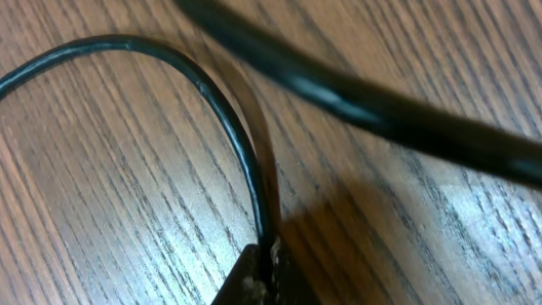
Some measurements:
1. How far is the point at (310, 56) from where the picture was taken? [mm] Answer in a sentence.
It's roughly 90 millimeters from the lens.
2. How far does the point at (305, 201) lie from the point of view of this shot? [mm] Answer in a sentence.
The point at (305, 201) sits about 94 millimeters away.
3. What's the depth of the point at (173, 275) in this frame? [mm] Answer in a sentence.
It's roughly 106 millimeters from the lens.
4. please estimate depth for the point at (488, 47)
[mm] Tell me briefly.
80 millimeters from the camera.
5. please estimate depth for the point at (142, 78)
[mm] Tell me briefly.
102 millimeters or so.
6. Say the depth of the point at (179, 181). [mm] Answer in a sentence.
That's 103 millimeters.
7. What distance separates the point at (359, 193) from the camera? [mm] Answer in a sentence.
Its depth is about 90 millimeters.
